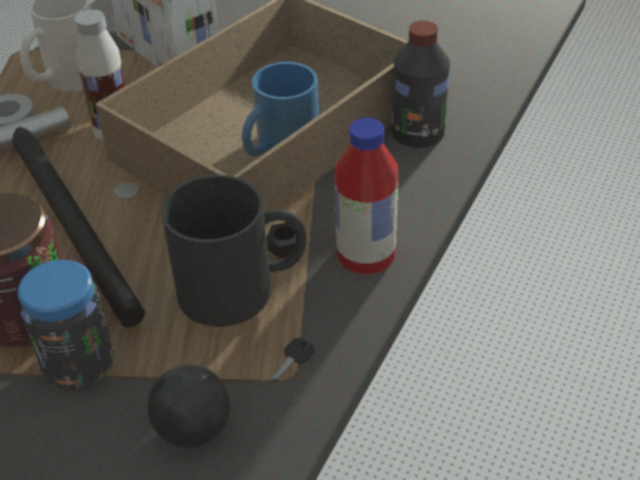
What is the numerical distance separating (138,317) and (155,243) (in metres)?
0.108

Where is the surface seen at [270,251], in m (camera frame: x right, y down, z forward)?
(-0.049, 0.011, 0.961)

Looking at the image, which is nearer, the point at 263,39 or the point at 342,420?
the point at 342,420

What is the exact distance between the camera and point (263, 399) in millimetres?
836

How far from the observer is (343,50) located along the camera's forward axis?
46.10 inches

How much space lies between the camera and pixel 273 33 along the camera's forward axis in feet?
3.910

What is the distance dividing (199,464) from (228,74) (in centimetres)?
52.9

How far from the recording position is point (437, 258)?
3.185 ft

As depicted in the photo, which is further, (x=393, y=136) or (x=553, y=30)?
(x=553, y=30)

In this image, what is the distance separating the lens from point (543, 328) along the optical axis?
81.75 inches

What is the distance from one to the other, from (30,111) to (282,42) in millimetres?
315

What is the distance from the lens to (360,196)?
87.5 cm

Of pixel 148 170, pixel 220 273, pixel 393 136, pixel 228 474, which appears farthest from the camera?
pixel 393 136

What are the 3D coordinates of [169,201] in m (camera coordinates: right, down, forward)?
(-0.133, -0.034, 0.865)

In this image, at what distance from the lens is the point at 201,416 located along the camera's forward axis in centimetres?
76.1

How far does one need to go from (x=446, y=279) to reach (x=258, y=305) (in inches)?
52.58

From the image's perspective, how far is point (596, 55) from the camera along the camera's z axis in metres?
2.828

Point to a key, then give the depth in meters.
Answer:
(295, 354), 0.863 meters
